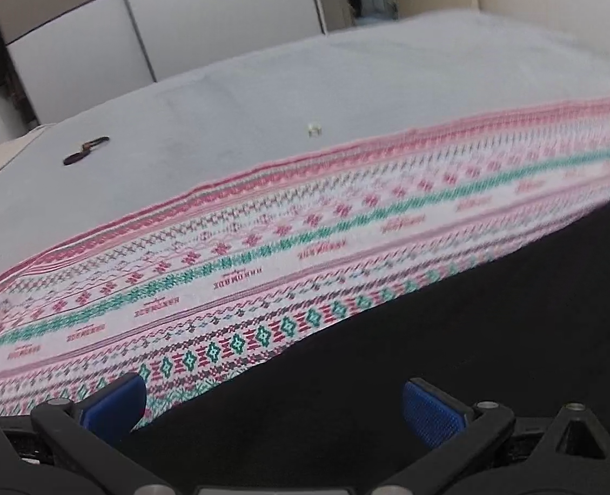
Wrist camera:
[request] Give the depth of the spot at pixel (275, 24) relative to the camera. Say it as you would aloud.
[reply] One thousand seven hundred eighty-five millimetres.
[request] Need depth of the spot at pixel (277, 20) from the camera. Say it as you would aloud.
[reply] One thousand seven hundred seventy-five millimetres.
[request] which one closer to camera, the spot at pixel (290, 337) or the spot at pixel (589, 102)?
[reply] The spot at pixel (290, 337).
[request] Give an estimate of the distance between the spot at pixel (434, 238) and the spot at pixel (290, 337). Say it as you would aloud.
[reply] One hundred thirty-eight millimetres.
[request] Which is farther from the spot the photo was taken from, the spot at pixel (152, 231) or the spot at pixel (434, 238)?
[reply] The spot at pixel (152, 231).
